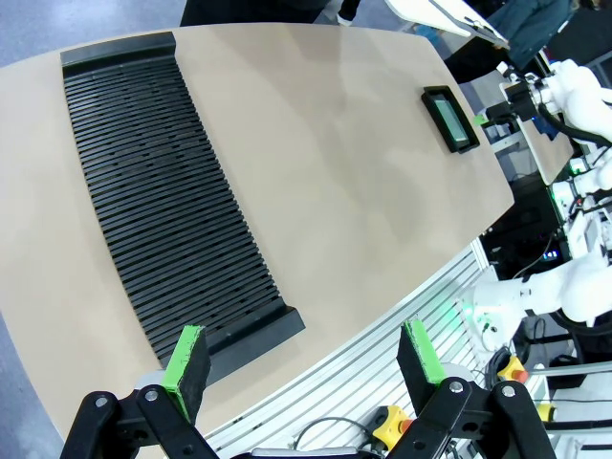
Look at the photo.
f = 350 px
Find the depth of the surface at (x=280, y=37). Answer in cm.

60.5

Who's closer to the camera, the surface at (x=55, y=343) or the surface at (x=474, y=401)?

surface at (x=474, y=401)

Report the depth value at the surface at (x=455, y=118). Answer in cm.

84.3

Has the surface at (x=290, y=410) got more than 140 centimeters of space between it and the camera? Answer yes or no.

No.

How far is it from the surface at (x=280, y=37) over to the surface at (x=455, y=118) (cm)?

51.8

